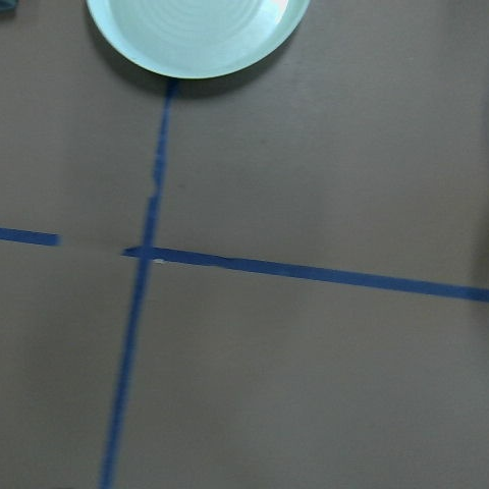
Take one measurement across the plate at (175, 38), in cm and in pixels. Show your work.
Actual size ≈ 14.3 cm
Edge pixels: (107, 39), (285, 39)
Size in the image = 285 − 107 = 178 px
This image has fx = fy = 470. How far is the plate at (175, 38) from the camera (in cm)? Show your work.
Depth = focal length × actual size ÷ size in the image = 470 × 14.3 ÷ 178 = 37.8 cm
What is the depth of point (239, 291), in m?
0.374
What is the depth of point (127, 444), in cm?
37.0
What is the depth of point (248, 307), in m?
0.373
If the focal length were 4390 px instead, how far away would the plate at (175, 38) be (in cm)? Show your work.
Depth = focal length × actual size ÷ size in the image = 4390 × 14.3 ÷ 178 = 352.7 cm
